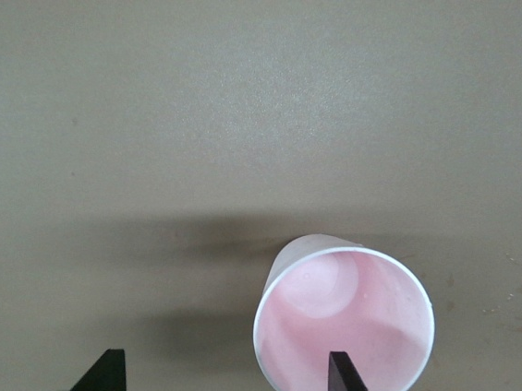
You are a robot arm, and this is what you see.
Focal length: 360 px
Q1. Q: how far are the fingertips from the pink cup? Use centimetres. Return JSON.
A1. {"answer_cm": 9.2}

